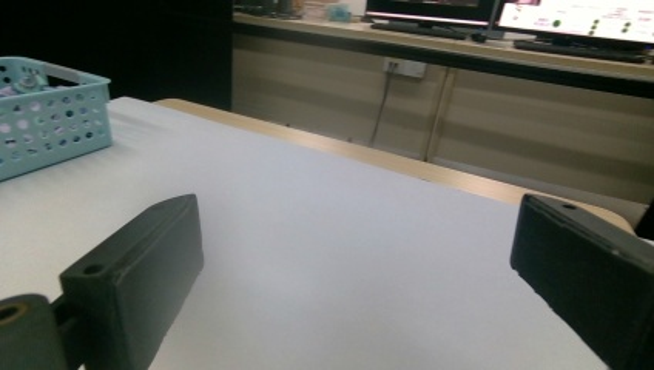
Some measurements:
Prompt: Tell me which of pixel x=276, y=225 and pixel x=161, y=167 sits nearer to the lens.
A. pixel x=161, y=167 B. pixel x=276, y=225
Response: B.

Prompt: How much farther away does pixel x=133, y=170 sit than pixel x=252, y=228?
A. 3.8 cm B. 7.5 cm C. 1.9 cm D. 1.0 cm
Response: B.

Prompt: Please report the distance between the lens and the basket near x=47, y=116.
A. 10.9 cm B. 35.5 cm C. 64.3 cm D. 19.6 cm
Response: B.

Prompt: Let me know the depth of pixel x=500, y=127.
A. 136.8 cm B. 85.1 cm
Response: A.

